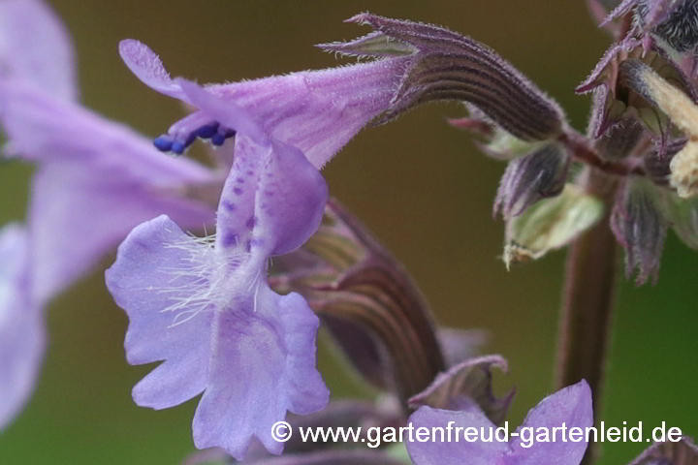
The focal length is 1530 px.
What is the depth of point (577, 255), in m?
0.07
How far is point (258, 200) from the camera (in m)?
0.05
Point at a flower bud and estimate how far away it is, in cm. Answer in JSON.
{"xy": [640, 228], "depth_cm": 5.9}
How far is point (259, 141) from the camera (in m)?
0.05
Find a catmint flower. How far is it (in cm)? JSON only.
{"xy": [364, 91], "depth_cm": 5.6}
